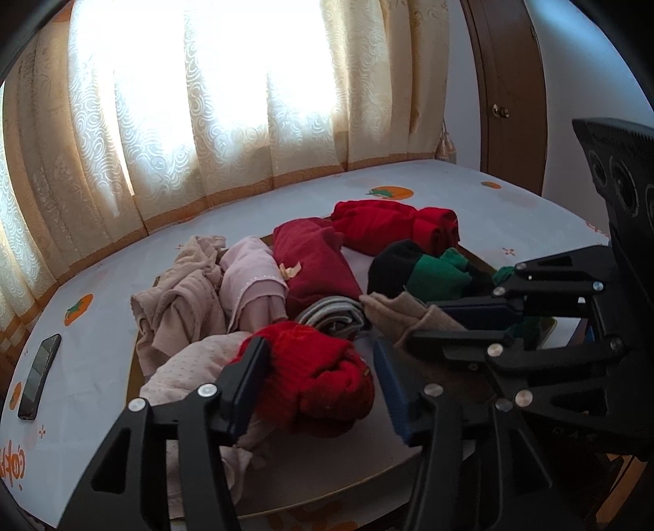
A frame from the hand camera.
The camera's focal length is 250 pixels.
Prompt: So how far away from us is the pale printed cloth @ <450, 196> in this picture? In centimeters, please. Digits only.
Response: 36.1

Prompt: How far from the bright red roll @ <393, 227> is point <154, 103>? In centimeters, please. Digits only.
Response: 53.2

Prompt: is point <415, 88> behind the red knit roll @ <319, 368> depth-wise
Response: Yes.

Prompt: Less than 10 centimeters from the camera: is that where the bright red roll @ <393, 227> is?
Response: No.

Prompt: Tell me the depth offset from point <524, 236> to point <222, 195>. In centimeters, please. Digits only.
Response: 27.4

Prompt: Give the range difference of point <209, 215> relative to point <374, 430>. In centimeters, please. Digits only.
Response: 34.8

Prompt: Tell me how far it is between point <415, 88> and the pale printed cloth @ <450, 196>. In centimeters, please. Digits only.
Response: 42.5

Prompt: Can you tell how far point <154, 103> is from the camera? In centimeters, please. Digits only.
Response: 33.6

